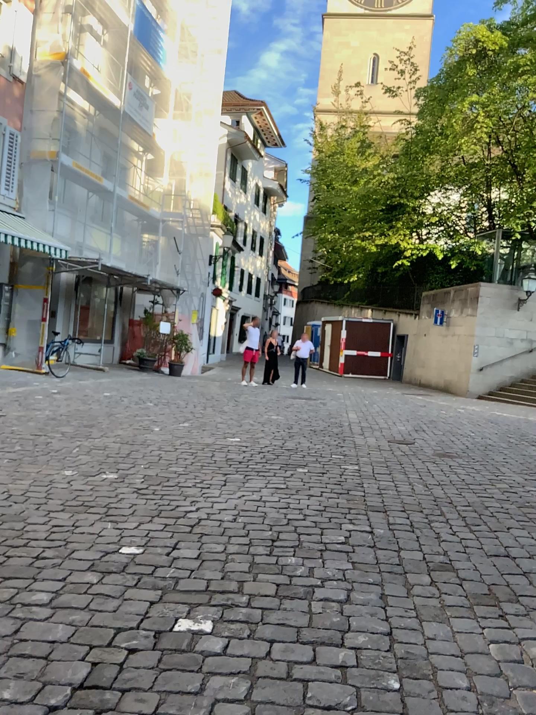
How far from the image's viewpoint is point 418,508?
434cm

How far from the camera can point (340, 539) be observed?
359cm

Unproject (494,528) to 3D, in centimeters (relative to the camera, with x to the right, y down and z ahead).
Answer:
(152, 119, 401)

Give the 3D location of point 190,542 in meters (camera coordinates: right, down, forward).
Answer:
(-0.43, 1.08, 3.36)

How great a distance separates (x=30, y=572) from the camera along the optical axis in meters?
2.83

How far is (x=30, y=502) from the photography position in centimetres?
385

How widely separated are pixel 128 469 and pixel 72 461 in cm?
50

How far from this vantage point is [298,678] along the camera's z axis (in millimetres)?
2096

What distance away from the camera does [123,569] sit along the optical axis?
2.92 m

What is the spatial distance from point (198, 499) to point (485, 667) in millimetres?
2307

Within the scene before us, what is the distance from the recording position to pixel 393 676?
2156mm

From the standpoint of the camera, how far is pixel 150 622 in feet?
7.93

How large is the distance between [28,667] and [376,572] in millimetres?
1743

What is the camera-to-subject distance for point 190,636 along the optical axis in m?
2.33

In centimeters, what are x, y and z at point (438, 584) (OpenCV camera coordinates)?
(87, 118, 303)
